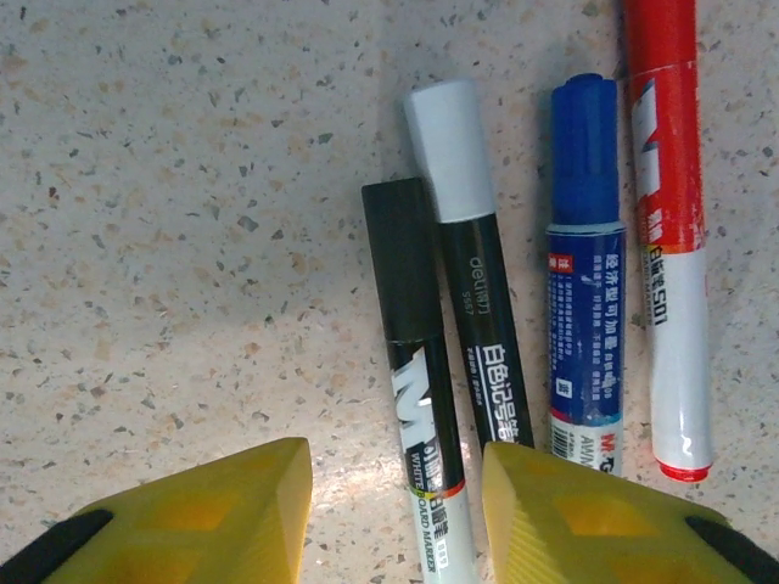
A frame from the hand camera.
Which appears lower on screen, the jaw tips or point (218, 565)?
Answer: point (218, 565)
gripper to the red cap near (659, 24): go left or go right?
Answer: right
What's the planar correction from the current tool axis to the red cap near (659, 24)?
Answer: 6.0 cm right, 7.8 cm up
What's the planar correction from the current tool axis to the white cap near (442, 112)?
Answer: 1.0 cm right, 6.1 cm up
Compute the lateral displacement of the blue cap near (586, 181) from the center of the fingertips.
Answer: 4.5 cm right
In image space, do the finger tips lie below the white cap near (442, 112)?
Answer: yes
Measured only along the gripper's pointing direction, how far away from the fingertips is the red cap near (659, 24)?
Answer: 5.8 cm
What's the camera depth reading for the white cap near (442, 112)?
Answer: 10.4 cm
